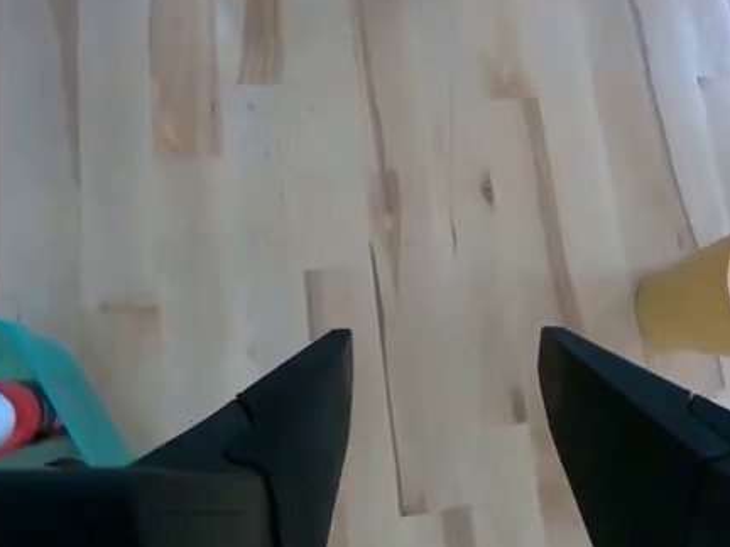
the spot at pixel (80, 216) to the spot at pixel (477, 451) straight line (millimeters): 284
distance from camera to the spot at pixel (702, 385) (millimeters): 357
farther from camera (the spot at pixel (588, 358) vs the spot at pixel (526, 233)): spot at pixel (526, 233)
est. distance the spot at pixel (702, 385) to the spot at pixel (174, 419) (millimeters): 341
